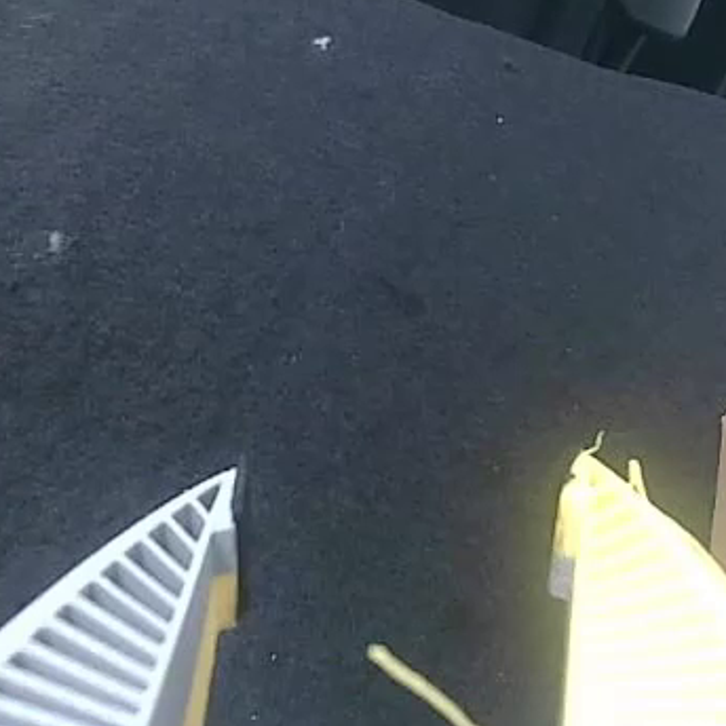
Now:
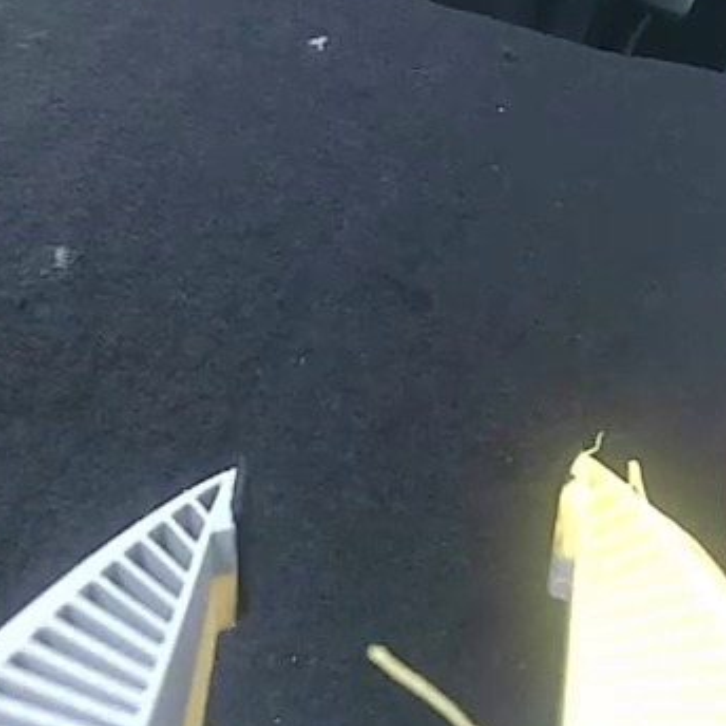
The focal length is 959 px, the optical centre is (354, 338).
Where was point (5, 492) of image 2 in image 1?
out of view
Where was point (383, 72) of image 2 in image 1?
[385, 76]
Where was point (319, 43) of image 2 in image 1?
[323, 43]
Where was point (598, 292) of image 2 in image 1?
[589, 306]
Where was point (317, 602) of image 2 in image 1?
[300, 601]
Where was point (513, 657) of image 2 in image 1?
[493, 665]
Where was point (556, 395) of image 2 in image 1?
[544, 407]
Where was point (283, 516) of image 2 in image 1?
[269, 513]
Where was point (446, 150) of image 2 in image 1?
[445, 157]
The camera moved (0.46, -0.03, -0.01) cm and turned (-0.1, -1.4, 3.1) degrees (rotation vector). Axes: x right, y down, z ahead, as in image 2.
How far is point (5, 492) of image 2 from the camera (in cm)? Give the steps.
Match in image 1: out of view, so can't triangulate
Depth by eye ≈ 23.6 cm
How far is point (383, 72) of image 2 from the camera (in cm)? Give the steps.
Match in image 1: (385, 76)
Lens distortion: small
With the camera's turn undone = (385, 76) rotated by (0.1, 1.4, -3.1) degrees = (394, 72)
Parallax in x = 394 - 383 = 11 px
Pixels from centre = 394 - 354 = 40 px
Depth = (focal length · move right - pixels from centre · move ahead) / parallax = (959 · 0.46 - 40 · (-0.01)) / 11 = (441.14 - (-0.4)) / 11 = 441.54 / 11 = 40.1 cm
